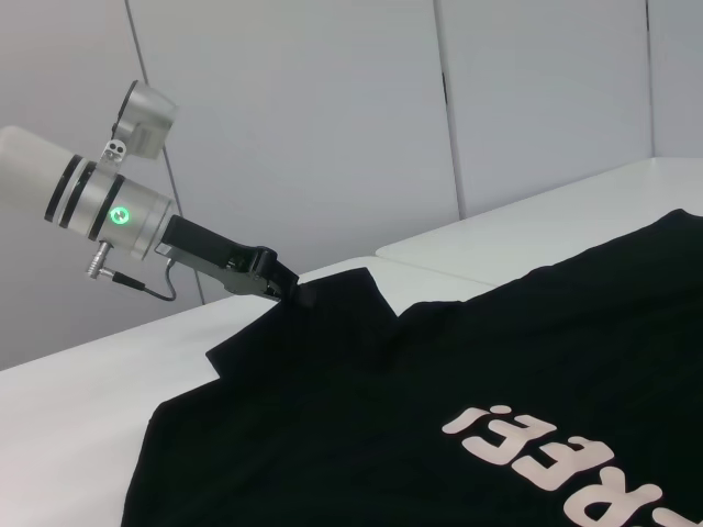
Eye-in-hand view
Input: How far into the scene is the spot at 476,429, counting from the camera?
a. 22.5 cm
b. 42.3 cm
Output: b. 42.3 cm
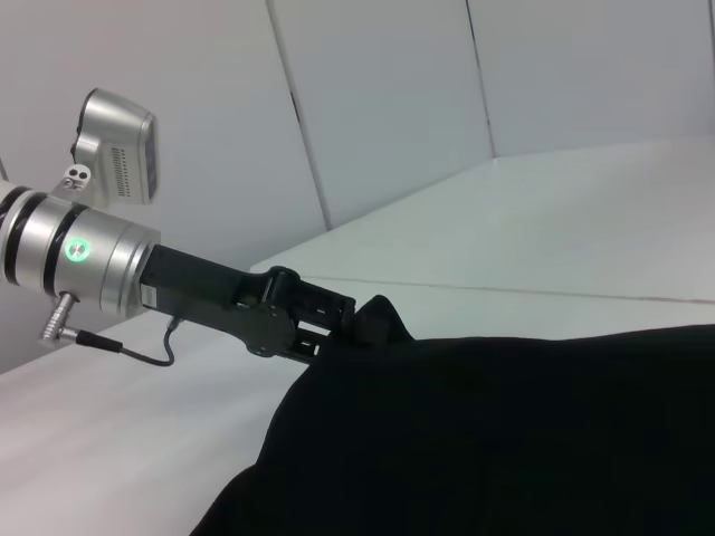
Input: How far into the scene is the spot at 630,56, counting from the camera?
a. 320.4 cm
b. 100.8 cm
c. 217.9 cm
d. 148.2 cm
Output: b. 100.8 cm
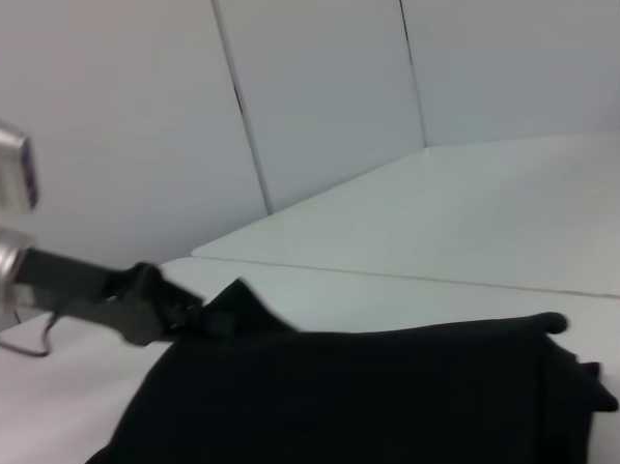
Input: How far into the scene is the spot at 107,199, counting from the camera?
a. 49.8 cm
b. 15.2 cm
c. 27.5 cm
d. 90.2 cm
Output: d. 90.2 cm
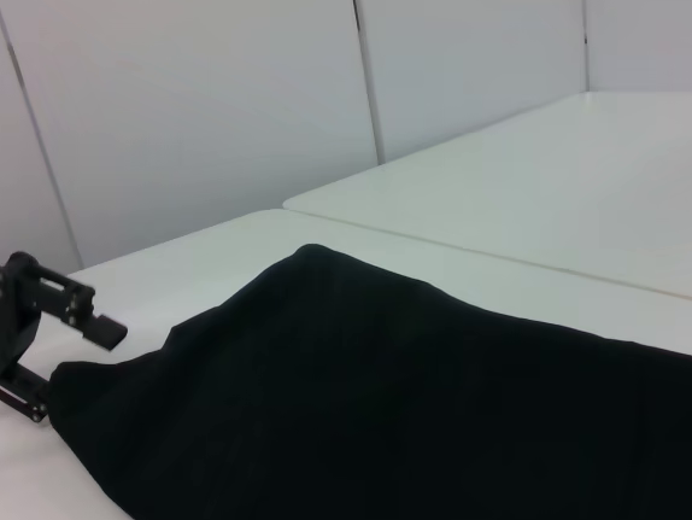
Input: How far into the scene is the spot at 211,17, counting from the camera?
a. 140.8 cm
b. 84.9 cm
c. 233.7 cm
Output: b. 84.9 cm
